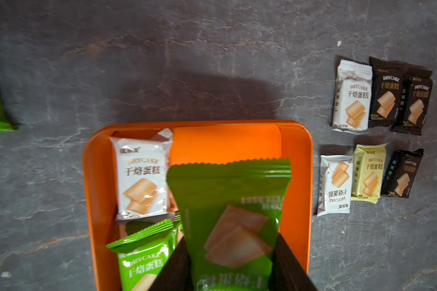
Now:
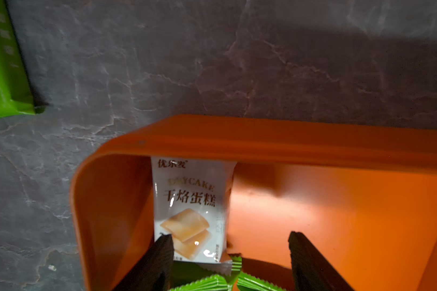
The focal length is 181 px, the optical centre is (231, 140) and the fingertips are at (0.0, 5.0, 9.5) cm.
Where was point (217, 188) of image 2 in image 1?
[160, 161]
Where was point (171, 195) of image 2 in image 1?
[129, 172]
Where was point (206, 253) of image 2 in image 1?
[156, 207]
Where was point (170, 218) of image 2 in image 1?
[130, 187]
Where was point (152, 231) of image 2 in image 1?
[116, 203]
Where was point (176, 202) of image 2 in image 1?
[133, 176]
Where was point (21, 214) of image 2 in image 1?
out of view
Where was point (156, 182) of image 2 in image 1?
[119, 164]
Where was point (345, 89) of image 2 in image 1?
[223, 102]
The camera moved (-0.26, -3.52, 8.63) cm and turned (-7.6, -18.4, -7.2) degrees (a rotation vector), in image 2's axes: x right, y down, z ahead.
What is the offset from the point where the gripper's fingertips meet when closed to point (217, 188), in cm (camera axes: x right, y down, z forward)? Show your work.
Match in image 1: (160, 161)
Lens distortion: small
Without the rotation = (160, 161) rotated by (7.6, 18.4, 7.2) degrees = (221, 131)
Parallax in y = 131 - 188 = -57 px
Pixels from centre = 131 - 140 = -9 px
Depth = (focal length * move down - pixels from centre * move ahead) / parallax = (181 * (-3.52) - (-9) * 8.63) / (-57) = (-637.12 - (-77.67)) / (-57) = -559.45 / (-57) = 9.8 cm
Right of the camera = (x - centre x) * depth / focal length = (217 - 231) * 9.8 / 181 = -0.8 cm
Down from the camera = (y - centre y) * depth / focal length = (188 - 140) * 9.8 / 181 = 2.6 cm
From the fingertips = (right, down, depth) - fingertips = (-0.8, 2.6, 9.8) - (0.0, 5.0, 9.5) = (-0.8, -2.4, 0.3) cm
If I closed now, would that point be between the fingertips? no
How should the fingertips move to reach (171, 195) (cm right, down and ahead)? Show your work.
Match in image 1: (129, 172)
Lens distortion: small
Without the rotation = (129, 172) rotated by (7.6, 18.4, 7.2) degrees = (195, 137)
Parallax in y = 137 - 195 = -58 px
Pixels from centre = 137 - 140 = -3 px
Depth = (focal length * move down - pixels from centre * move ahead) / parallax = (181 * (-3.52) - (-3) * 8.63) / (-58) = (-637.12 - (-25.89)) / (-58) = -611.23 / (-58) = 10.5 cm
Right of the camera ~ -3.5 cm
Down from the camera ~ 3.0 cm
From the fingertips = (right, down, depth) - fingertips = (-3.5, 3.0, 10.5) - (0.0, 5.0, 9.5) = (-3.5, -2.0, 1.0) cm
If I closed now, would that point be between the fingertips? no
